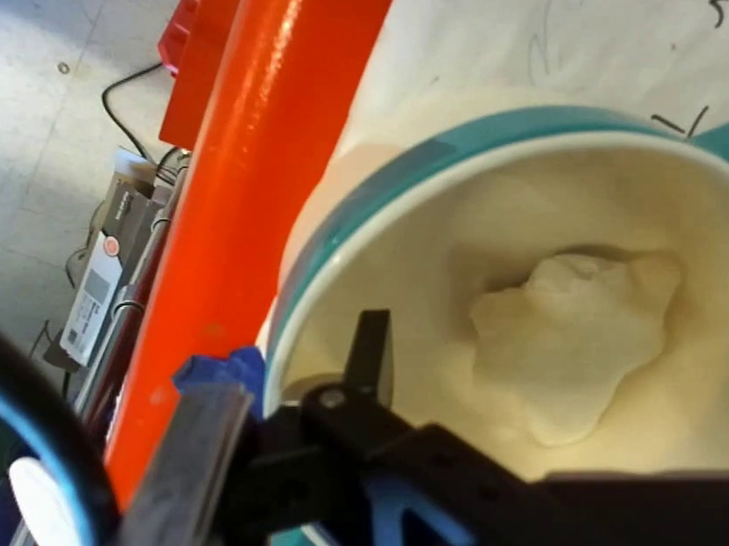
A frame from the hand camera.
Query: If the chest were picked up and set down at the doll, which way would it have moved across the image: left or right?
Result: Right
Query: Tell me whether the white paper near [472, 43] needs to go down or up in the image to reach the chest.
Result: Down
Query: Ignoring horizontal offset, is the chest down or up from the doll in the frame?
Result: Up
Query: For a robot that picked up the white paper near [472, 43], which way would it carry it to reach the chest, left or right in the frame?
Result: Left
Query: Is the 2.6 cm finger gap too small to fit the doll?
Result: Yep
